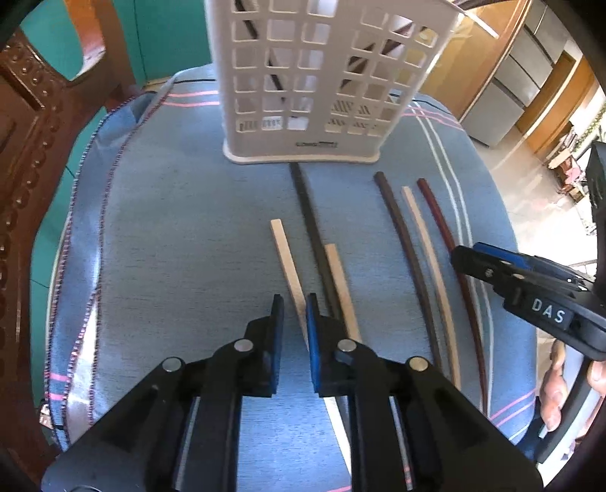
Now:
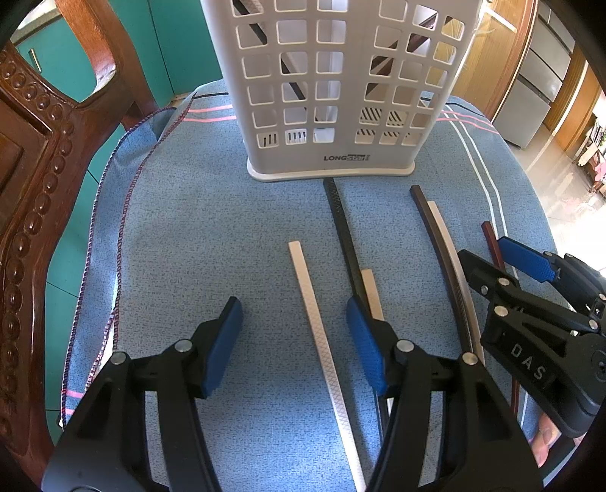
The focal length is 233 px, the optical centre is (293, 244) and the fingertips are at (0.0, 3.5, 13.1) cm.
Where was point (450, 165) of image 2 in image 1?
[413, 156]
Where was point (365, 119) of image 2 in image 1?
[336, 110]
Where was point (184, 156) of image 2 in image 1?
[163, 138]
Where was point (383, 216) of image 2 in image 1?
[347, 198]
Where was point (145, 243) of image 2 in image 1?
[126, 219]
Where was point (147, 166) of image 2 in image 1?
[129, 146]
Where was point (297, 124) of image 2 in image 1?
[274, 112]
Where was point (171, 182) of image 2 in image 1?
[151, 162]
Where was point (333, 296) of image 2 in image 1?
[304, 268]
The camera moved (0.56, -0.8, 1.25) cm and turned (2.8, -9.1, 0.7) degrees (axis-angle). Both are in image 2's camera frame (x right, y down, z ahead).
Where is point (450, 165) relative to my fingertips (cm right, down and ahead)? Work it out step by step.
In image 1: (413, 156)
Lens distortion: too large to triangulate
Estimated depth ≈ 16.2 cm
Right of the camera ≈ 13.8 cm
Down from the camera ≈ -6.9 cm
From the fingertips = (right, down, depth) − fingertips = (13.8, -6.9, 16.2) − (0.0, 3.5, 13.1) = (13.8, -10.4, 3.1) cm
If I closed now, would that point be between the fingertips? no
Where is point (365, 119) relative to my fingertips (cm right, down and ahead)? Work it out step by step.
In image 1: (336, 110)
Lens distortion: too large to triangulate
Estimated depth ≈ 12.2 cm
Right of the camera ≈ 4.4 cm
Down from the camera ≈ -7.6 cm
From the fingertips = (right, down, depth) − fingertips = (4.4, -7.6, 12.2) − (0.0, 3.5, 13.1) = (4.4, -11.1, -0.9) cm
If I closed now, would that point be between the fingertips? no
